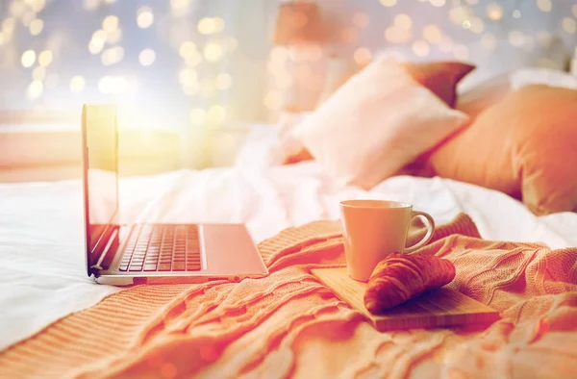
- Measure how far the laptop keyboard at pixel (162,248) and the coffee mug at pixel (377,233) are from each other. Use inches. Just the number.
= 13.8
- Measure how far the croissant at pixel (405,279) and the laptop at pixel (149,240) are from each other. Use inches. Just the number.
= 19.3
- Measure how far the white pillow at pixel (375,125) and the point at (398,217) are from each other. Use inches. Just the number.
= 37.3
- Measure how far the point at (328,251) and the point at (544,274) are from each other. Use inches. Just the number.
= 12.4
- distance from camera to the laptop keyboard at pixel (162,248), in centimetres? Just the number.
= 124.5
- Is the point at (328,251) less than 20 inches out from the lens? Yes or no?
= no
